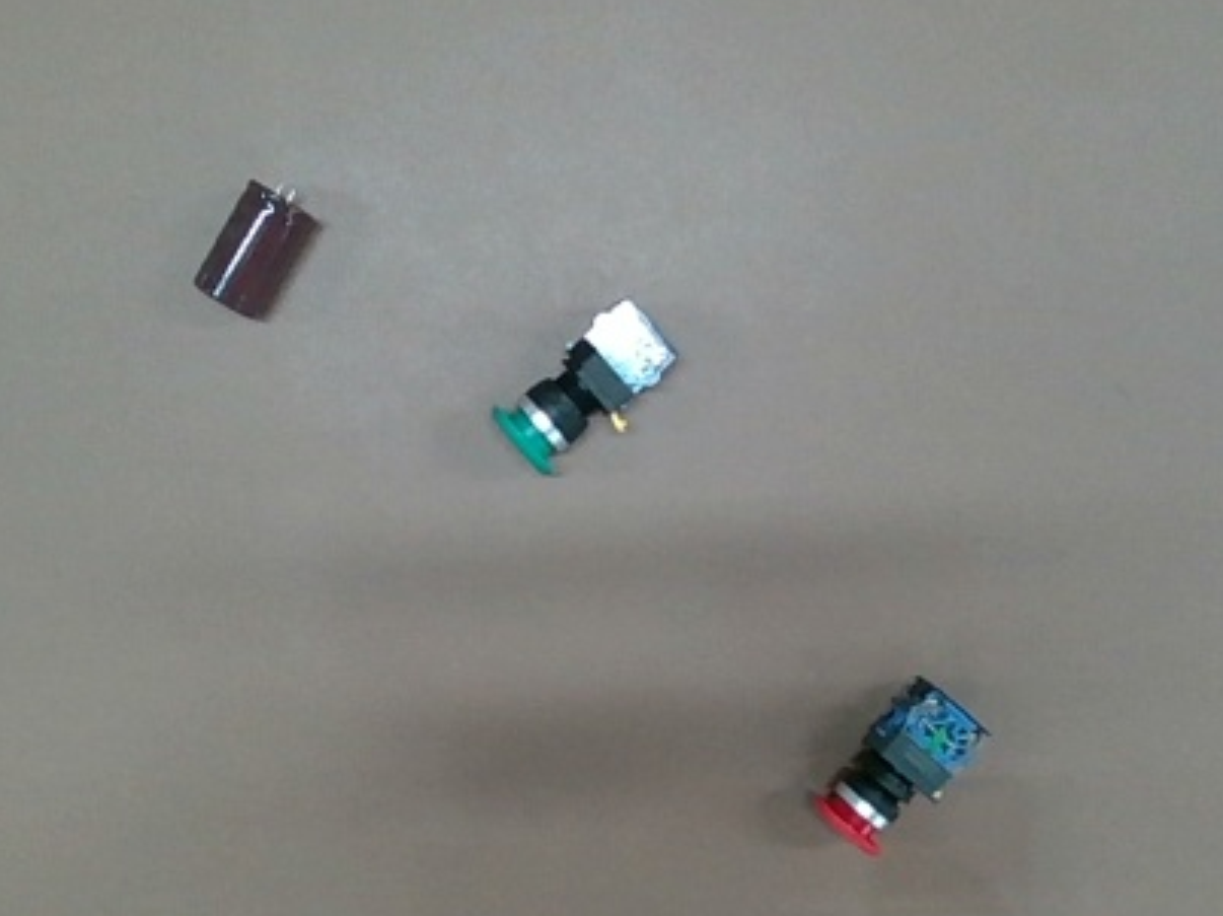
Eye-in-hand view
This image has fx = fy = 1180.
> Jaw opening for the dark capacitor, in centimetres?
3.2
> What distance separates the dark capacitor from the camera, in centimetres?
49.0
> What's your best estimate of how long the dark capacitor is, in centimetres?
5.3
